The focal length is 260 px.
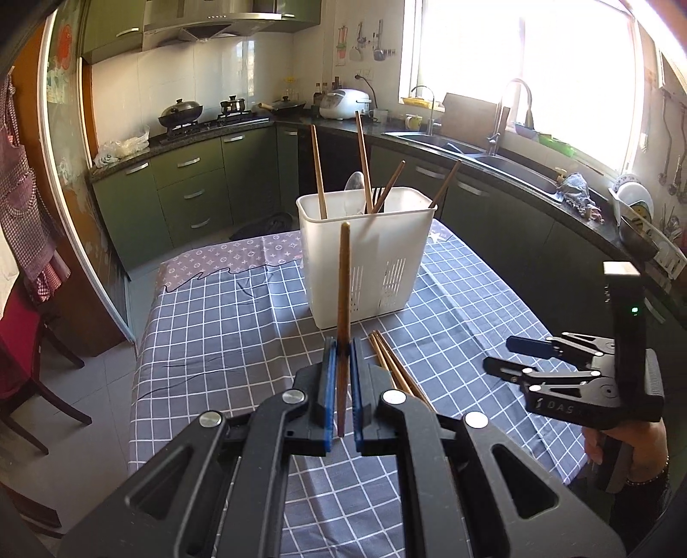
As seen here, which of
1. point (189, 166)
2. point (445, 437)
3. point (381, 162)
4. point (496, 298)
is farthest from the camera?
point (189, 166)

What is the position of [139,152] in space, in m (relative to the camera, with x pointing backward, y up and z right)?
(-1.115, 0.788, -1.228)

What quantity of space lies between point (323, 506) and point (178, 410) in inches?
7.26

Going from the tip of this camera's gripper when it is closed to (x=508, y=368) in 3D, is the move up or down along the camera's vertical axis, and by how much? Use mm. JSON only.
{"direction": "down", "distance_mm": 39}

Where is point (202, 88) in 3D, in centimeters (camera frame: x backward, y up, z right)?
(-139.5, 146.6, -105.6)

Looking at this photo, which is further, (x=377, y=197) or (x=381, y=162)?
(x=381, y=162)

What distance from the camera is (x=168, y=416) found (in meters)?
0.220

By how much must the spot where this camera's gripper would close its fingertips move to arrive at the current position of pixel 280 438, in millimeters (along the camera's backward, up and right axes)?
(71, -7, -16)

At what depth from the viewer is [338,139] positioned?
45.93 inches

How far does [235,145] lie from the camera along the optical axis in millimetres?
1429

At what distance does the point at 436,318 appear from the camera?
0.348 meters

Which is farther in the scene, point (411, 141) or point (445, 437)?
point (411, 141)

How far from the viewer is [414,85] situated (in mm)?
1300

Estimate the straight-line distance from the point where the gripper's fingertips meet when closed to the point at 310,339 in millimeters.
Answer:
196

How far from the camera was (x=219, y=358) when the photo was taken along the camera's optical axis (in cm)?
28.8

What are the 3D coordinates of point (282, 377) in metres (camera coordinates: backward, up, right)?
(-0.275, -0.107, -0.065)

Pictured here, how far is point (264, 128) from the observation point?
4.877 feet

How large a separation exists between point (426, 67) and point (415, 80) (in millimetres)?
121

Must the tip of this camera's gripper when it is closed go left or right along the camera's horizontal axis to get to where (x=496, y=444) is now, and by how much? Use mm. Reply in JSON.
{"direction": "right", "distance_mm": 40}

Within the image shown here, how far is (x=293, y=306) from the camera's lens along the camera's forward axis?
0.362 m

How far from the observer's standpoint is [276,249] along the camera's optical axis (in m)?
0.460

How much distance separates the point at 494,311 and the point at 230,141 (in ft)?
5.476

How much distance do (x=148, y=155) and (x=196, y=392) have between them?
1.508 meters

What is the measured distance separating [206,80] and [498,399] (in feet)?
7.715

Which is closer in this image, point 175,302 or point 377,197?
point 377,197

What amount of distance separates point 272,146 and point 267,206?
46.8 cm

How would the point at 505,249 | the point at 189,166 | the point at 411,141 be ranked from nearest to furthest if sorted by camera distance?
the point at 505,249, the point at 411,141, the point at 189,166
